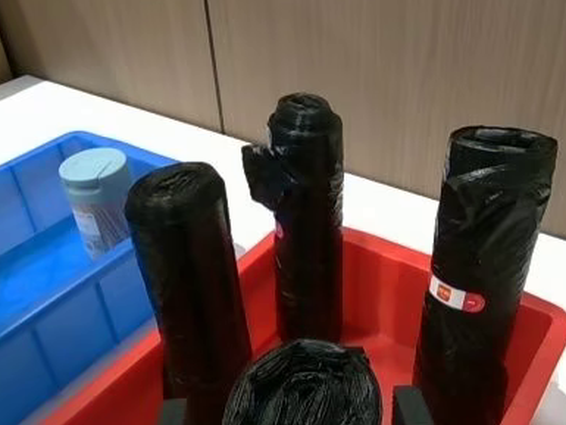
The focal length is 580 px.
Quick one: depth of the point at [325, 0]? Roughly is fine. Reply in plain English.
48 cm.
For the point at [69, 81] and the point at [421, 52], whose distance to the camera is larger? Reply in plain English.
The farther one is the point at [69, 81].
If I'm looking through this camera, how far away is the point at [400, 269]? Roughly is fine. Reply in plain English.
About 34 cm.
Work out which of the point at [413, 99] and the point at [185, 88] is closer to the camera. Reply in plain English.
The nearer one is the point at [413, 99].
